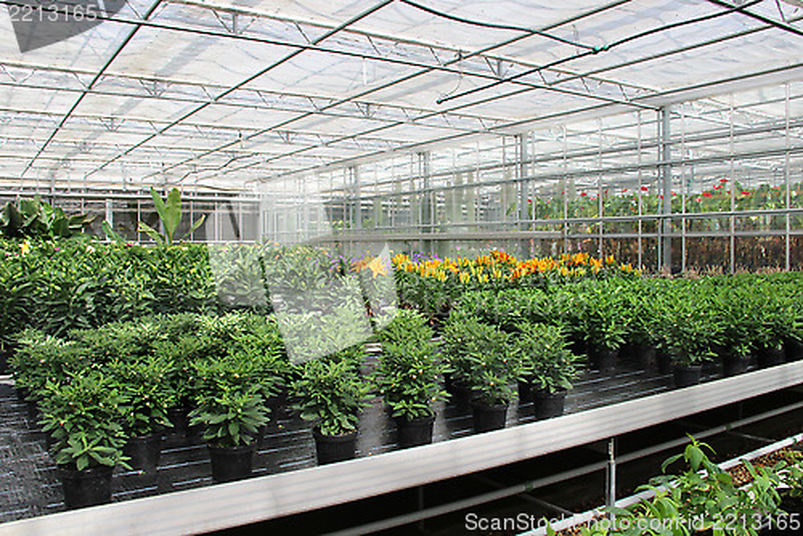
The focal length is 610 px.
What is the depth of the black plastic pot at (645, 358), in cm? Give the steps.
Opposite edges: (644, 344), (644, 370)
Physical size: about 15.7 cm
Size in pixels = 370 - 344 = 26 px
Distance = focal length * physical size / size in pixels = 610 * 15.7 / 26 = 368.3 cm
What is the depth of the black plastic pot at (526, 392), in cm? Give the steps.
Opposite edges: (522, 381), (523, 404)
Physical size: about 10.9 cm
Size in pixels = sqrt((523 - 522)^2 + (404 - 381)^2) = 23 px
Distance = focal length * physical size / size in pixels = 610 * 10.9 / 23 = 289.1 cm
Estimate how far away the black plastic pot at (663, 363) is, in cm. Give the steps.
Opposite edges: (661, 349), (663, 374)
Physical size: about 14.8 cm
Size in pixels = sqrt((663 - 661)^2 + (374 - 349)^2) = 25 px
Distance = focal length * physical size / size in pixels = 610 * 14.8 / 25 = 361.1 cm
